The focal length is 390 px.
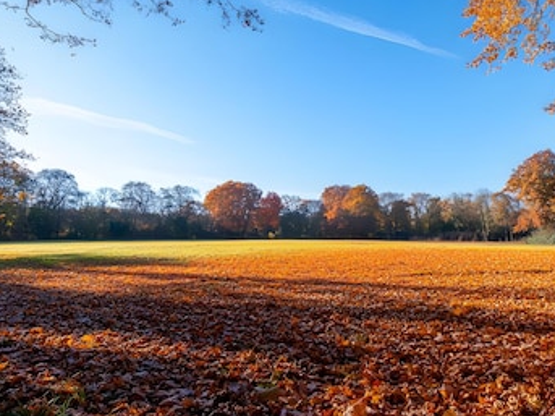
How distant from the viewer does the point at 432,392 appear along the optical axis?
3.04 m

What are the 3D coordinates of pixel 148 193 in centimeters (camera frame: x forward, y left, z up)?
(8007, 2302, 310)

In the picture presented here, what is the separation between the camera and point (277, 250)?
25039 millimetres

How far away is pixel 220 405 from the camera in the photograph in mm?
3206

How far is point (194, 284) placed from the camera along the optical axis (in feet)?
33.7

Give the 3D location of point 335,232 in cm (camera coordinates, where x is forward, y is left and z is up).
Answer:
(6923, -1102, -422)

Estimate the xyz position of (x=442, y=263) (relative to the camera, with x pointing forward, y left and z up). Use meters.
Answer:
(13.56, -6.11, -2.02)

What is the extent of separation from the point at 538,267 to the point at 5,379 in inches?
494

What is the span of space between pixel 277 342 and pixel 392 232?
6639 cm

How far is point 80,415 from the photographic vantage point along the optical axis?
3.19m

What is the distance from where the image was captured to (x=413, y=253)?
64.5 feet

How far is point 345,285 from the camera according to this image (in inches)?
358

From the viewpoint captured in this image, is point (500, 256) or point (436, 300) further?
point (500, 256)

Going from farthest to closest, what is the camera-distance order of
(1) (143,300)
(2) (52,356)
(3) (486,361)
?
(1) (143,300), (2) (52,356), (3) (486,361)

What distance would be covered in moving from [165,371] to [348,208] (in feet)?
223

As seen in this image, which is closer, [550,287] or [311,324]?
[311,324]

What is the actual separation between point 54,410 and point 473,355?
3.61 m

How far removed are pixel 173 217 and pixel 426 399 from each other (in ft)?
226

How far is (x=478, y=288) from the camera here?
25.4ft

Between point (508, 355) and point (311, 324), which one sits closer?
point (508, 355)

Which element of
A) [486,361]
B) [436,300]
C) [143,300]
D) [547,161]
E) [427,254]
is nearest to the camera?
[486,361]

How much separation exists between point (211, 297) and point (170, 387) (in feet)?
15.0

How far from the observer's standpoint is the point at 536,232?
130ft
